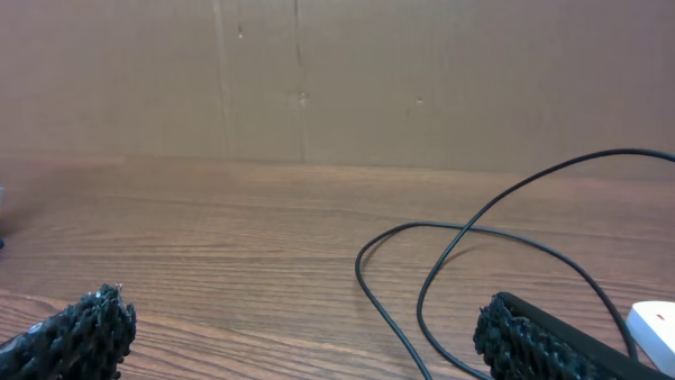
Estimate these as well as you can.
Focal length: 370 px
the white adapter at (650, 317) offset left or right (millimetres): right: 262
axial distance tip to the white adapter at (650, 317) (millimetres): 141
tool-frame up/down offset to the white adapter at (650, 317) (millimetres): down: 146
